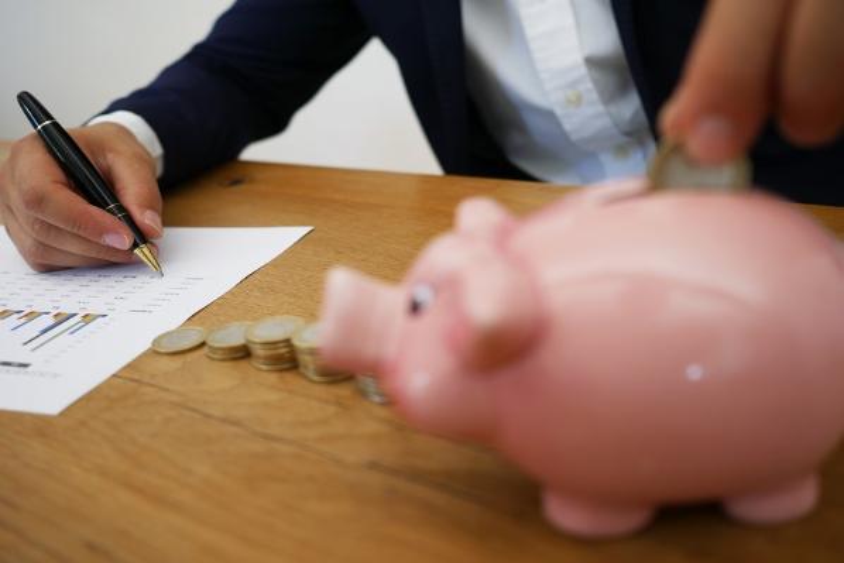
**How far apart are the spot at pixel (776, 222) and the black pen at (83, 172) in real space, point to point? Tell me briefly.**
About 39.6 cm.

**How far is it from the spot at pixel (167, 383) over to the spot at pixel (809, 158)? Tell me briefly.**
~41.6 cm

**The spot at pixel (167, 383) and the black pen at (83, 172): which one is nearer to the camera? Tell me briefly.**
Looks like the spot at pixel (167, 383).

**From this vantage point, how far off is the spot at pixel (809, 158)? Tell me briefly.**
70.1 cm from the camera.

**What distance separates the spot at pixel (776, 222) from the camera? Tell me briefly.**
The camera is 39.2 cm from the spot at pixel (776, 222).

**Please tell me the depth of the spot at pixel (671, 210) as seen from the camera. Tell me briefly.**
Roughly 39.1 cm from the viewpoint.

